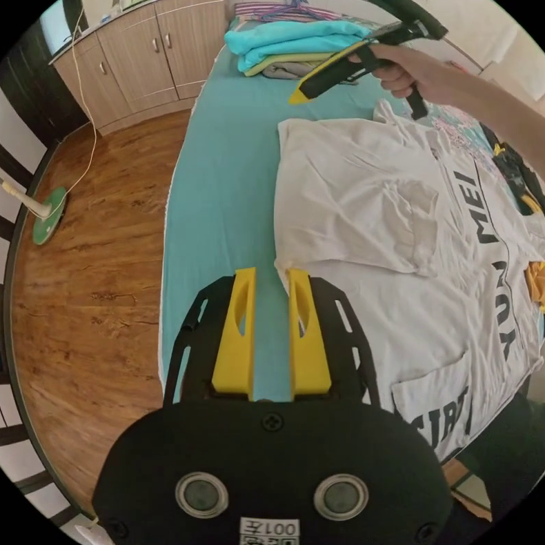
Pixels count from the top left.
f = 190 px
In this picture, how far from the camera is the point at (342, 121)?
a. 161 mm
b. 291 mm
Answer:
b
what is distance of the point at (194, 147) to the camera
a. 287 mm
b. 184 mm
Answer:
a
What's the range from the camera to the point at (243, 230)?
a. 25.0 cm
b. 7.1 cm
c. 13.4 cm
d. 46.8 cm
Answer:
a
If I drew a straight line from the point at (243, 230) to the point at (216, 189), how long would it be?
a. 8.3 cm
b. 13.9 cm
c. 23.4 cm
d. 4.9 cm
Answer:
a
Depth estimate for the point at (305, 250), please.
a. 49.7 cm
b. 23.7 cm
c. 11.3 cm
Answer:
b
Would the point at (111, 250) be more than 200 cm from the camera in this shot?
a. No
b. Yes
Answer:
a
